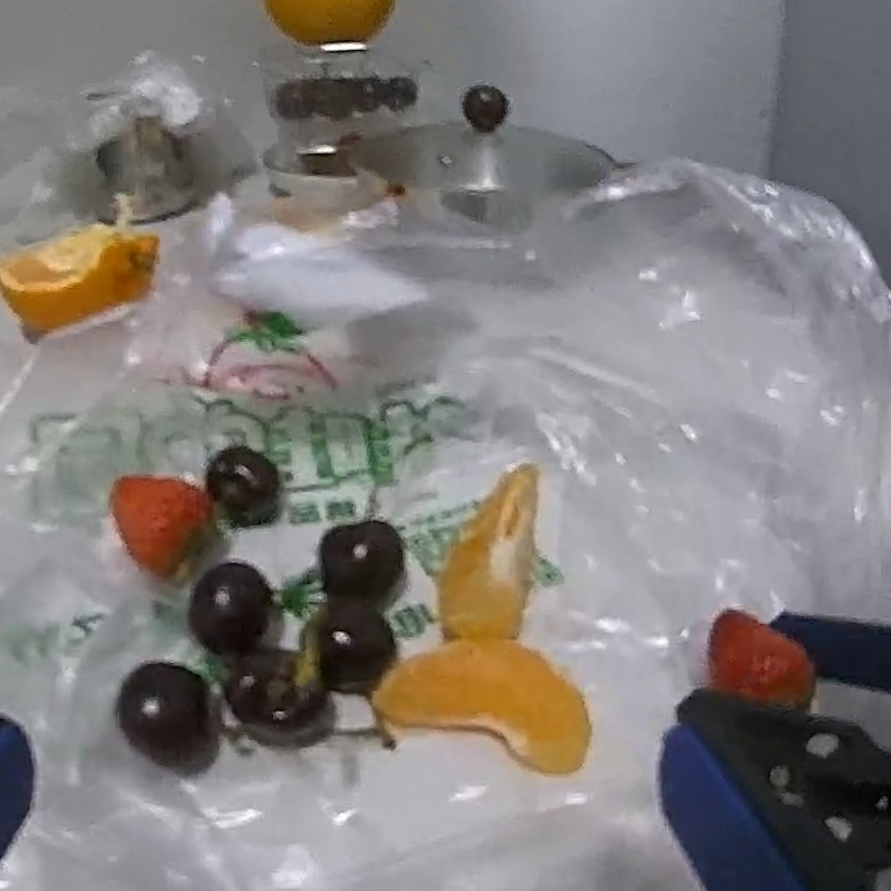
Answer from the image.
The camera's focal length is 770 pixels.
object width the orange segment located at column 496, row 688: 2.5 cm.
length (the orange segment located at column 496, row 688): 5.6 cm.
the strawberry located at column 162, row 519 vs the orange segment located at column 496, row 688 nearer: The orange segment.
